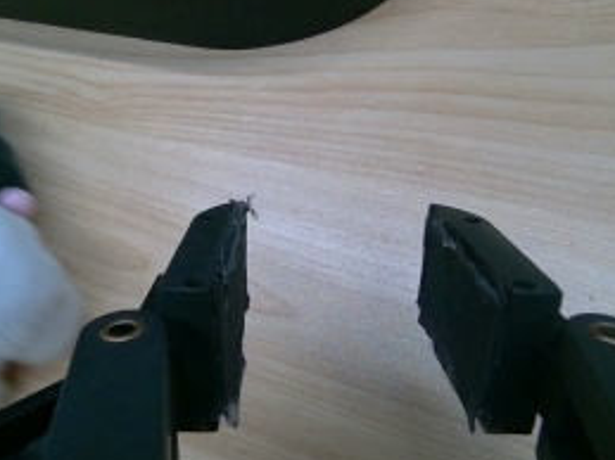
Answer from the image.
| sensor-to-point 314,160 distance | 17.1 centimetres |
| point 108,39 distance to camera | 22.0 centimetres |
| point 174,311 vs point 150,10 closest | Point 174,311 |
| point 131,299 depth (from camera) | 15.4 centimetres |
